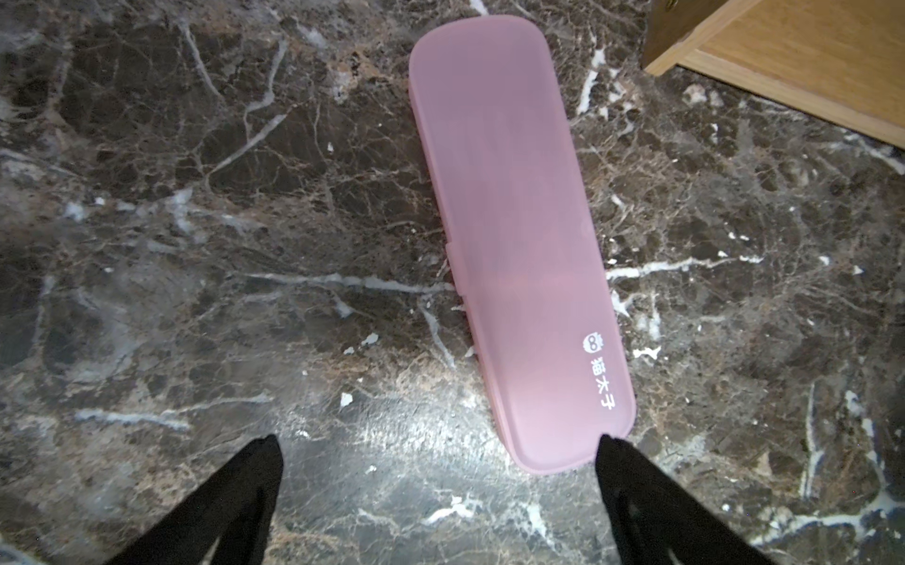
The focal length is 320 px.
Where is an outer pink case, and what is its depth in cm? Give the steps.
Position in the image: (523, 254)
Edges: (449, 260), (592, 225)
Size in the image = √((592 − 449)² + (260 − 225)²) = 147 px
True size ≈ 7.9 cm
Distance from the camera = focal length × true size ÷ size in the image = 320 × 7.9 ÷ 147 = 17.2 cm
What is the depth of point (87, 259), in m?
0.143
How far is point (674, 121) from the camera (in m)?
0.191
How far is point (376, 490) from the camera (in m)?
0.162
